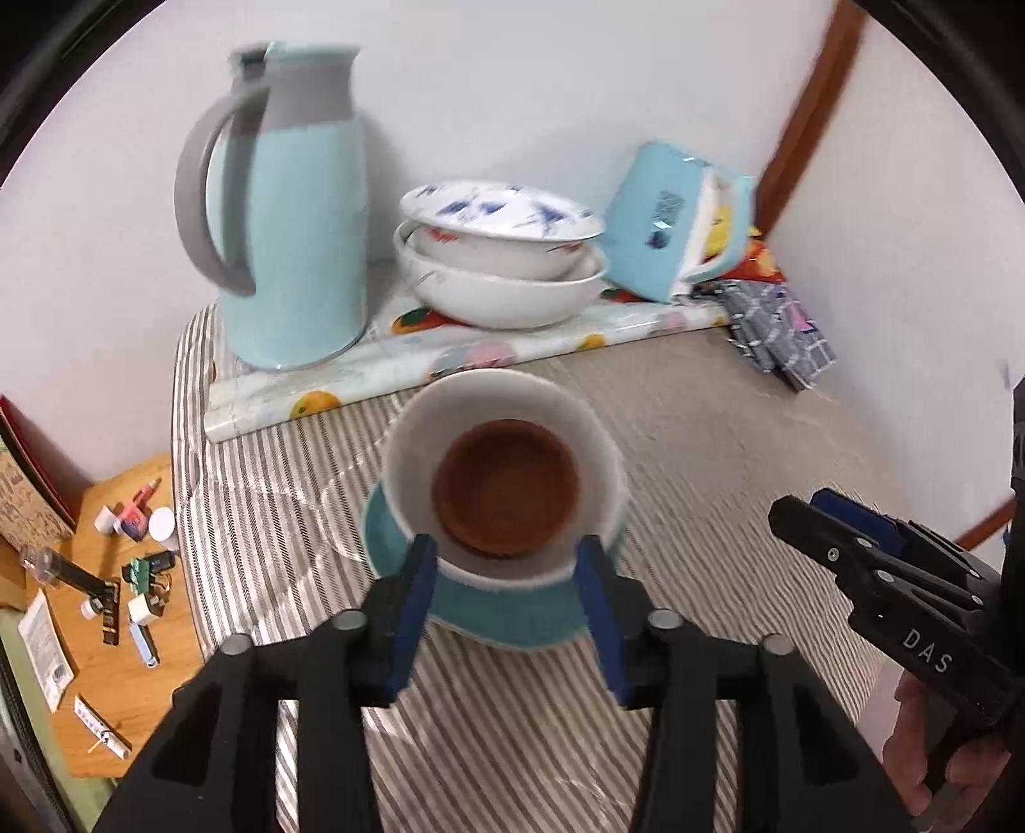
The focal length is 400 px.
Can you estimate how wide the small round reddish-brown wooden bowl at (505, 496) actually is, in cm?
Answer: 7.1 cm
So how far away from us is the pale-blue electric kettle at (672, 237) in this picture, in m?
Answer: 0.385 m
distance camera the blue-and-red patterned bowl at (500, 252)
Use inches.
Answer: 10.5 in
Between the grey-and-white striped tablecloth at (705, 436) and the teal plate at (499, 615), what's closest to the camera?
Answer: The teal plate
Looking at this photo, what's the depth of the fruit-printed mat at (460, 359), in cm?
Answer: 29.8 cm
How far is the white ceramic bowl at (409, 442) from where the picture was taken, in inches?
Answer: 7.6 in
